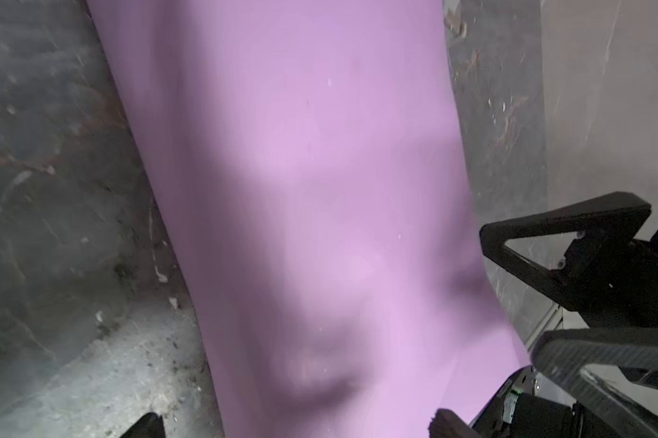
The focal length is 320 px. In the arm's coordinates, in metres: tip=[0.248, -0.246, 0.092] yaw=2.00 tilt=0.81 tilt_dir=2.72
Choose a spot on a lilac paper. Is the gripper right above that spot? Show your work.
Lilac paper: at (285, 88)
Where the gripper would land: (192, 367)
Error right in the picture ≈ -0.008 m, after correcting for the viewing angle (in raw pixels, the point is right of the landing spot)
Error up in the picture ≈ 0.094 m
Picture right, in the arm's axes = (cos(yaw), sin(yaw)) = (cos(2.00), sin(2.00)) = (-0.416, 0.909)
Picture up, in the arm's axes = (-sin(yaw), cos(yaw)) = (-0.909, -0.416)
Move = error right × picture right + error up × picture up = -0.008 × (-0.416, 0.909) + 0.094 × (-0.909, -0.416) = (-0.082, -0.046) m
Goal = tip + move = (0.248, -0.246) + (-0.082, -0.046) = (0.166, -0.292) m
Length of the move = √((-0.082)² + (-0.046)²) = 0.094 m
Lined up (within 0.02 m)? 0.094 ≥ 0.02, so no
